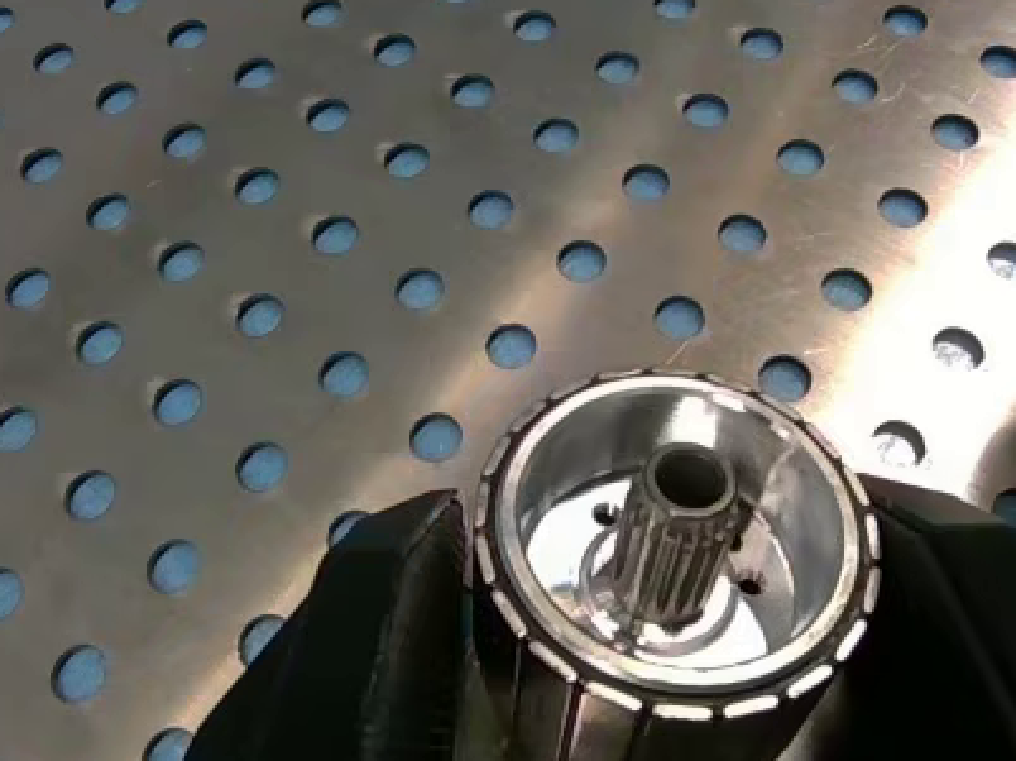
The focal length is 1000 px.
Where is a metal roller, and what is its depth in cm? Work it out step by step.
Location: (673, 570)
Endpoints: (476, 590), (875, 590)
Size in the image = 875 - 476 = 399 px
Actual size ~ 3.6 cm
Depth = focal length * actual size / size in the image = 1000 * 3.6 / 399 = 9.0 cm
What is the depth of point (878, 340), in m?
0.12
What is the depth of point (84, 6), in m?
0.17
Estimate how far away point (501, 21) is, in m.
0.16
